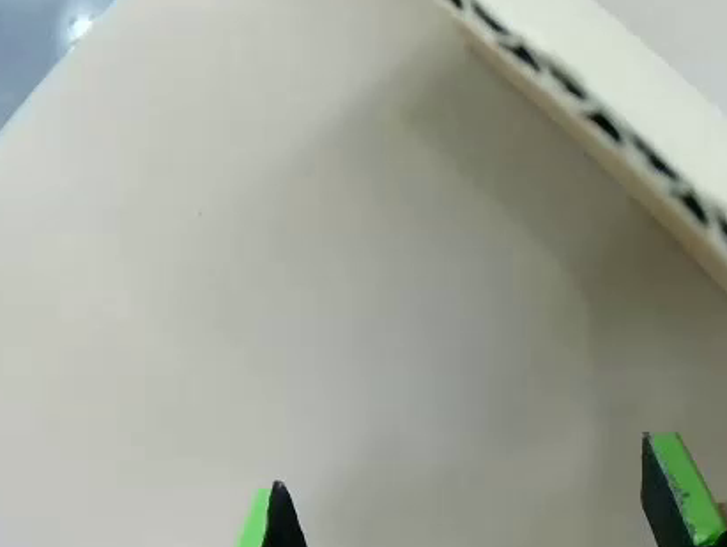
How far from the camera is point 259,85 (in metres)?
0.26

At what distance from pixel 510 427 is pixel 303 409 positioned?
7.7 centimetres

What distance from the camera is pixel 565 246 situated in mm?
233

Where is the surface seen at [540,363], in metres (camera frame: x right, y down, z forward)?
(0.065, 0.033, 0.228)

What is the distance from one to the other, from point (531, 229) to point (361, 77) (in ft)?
0.30

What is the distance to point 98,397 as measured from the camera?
248 mm

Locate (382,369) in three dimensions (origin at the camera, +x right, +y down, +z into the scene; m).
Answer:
(0.007, 0.035, 0.235)

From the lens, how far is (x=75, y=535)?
242 mm

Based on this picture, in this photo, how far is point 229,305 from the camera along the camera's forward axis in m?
0.24

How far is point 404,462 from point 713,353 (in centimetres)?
12.6

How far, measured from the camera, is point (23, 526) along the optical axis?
9.66 inches

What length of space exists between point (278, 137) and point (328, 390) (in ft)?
0.33

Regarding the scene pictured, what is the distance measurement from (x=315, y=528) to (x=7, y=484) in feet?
0.47

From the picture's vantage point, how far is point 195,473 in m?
0.24

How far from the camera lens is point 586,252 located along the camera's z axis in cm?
23.1

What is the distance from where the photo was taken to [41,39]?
1.30m

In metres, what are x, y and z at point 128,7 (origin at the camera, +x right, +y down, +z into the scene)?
(-0.111, -0.124, 0.270)

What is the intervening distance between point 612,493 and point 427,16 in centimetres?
20.2
